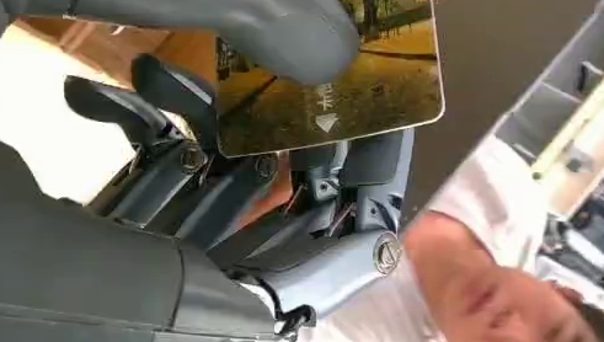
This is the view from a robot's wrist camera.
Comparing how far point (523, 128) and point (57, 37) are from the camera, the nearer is point (57, 37).
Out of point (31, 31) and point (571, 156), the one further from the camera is point (571, 156).
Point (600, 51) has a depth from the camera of 2.50 metres.
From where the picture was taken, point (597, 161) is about 2.61 metres away.
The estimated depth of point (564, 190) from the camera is 2.63 metres.
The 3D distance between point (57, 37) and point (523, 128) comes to 2.71 metres.
